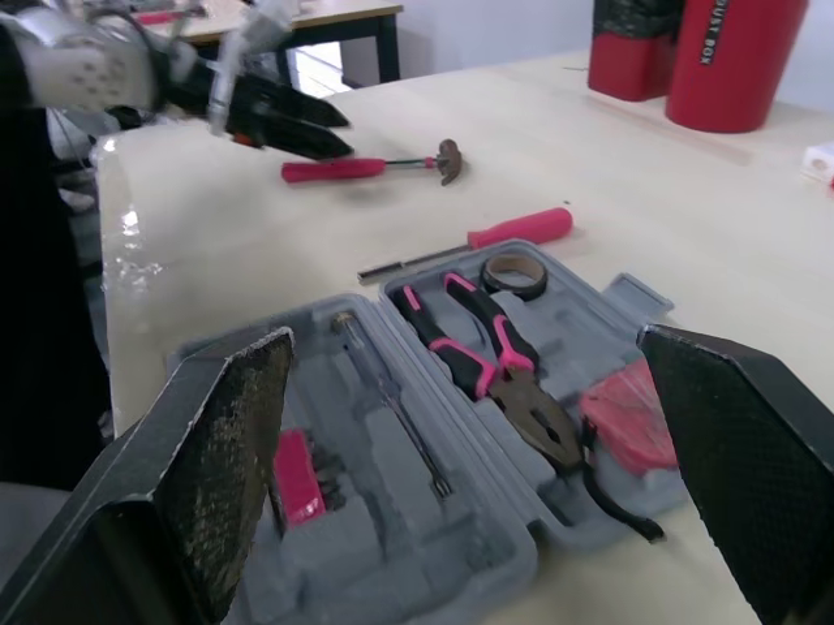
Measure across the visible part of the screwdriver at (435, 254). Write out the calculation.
True size ≈ 17.4 cm
Endpoints: (357, 275), (573, 219)
Apparent size = √((573 - 357)² + (275 - 219)²) = 223 px
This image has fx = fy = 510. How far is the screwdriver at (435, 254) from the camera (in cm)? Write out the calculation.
Depth = focal length × true size / apparent size = 510 × 17.4 / 223 = 39.8 cm
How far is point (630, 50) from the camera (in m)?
0.62
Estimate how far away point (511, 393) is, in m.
0.26
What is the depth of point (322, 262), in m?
0.39
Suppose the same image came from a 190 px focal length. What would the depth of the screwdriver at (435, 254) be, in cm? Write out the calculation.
Depth = focal length × true size / apparent size = 190 × 17.4 / 223 = 14.8 cm
